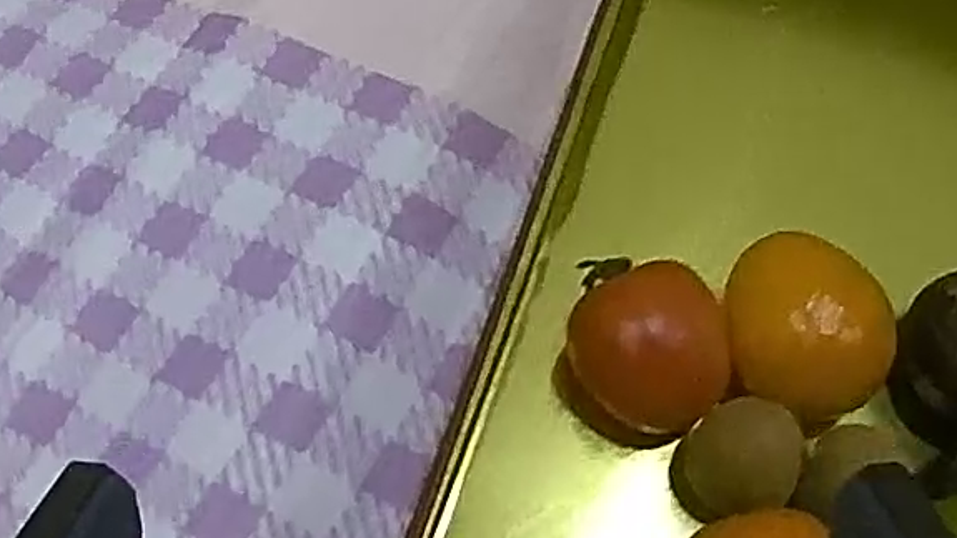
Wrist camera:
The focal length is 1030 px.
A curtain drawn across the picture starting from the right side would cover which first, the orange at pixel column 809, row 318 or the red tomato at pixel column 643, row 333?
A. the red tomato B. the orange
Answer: B.
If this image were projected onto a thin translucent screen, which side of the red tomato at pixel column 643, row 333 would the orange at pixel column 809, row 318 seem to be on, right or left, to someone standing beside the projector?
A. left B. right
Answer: B.
